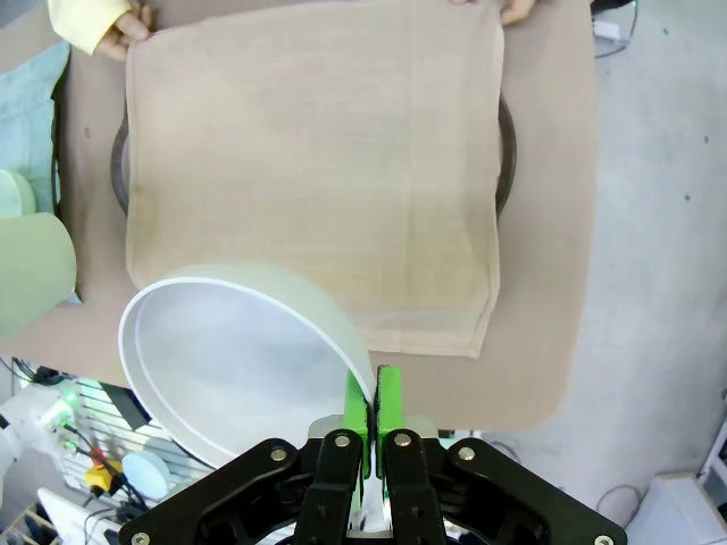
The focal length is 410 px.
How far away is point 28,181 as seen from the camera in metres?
0.444

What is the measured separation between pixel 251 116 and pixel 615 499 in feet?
6.749

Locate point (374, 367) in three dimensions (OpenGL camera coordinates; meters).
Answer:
(0.010, -0.094, -0.445)

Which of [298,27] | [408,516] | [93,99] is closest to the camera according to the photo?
[408,516]

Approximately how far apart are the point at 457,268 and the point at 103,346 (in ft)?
1.593

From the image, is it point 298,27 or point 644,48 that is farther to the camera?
point 644,48

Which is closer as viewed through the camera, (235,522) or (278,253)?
(235,522)

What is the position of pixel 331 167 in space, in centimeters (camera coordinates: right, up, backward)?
(-3.2, 10.8, -38.4)

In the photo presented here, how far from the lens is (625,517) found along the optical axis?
1510mm

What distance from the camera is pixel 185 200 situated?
1.369 ft

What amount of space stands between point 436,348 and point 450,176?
179mm

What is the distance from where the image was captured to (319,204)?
1.297ft

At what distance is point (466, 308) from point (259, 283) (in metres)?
0.304

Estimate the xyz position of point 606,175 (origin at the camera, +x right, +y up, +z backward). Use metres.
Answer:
(0.779, 0.341, -1.153)

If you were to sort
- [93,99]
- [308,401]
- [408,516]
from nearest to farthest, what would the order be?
[408,516] < [308,401] < [93,99]

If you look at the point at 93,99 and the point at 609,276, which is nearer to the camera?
the point at 93,99

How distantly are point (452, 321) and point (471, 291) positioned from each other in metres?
0.048

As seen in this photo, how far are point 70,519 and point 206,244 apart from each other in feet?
3.471

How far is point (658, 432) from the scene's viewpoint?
4.477 ft

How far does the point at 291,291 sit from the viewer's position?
131 millimetres

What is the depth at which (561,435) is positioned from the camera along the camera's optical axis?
1427mm

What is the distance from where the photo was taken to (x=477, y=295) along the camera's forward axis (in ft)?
1.273

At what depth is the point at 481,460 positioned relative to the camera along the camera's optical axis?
0.098 metres
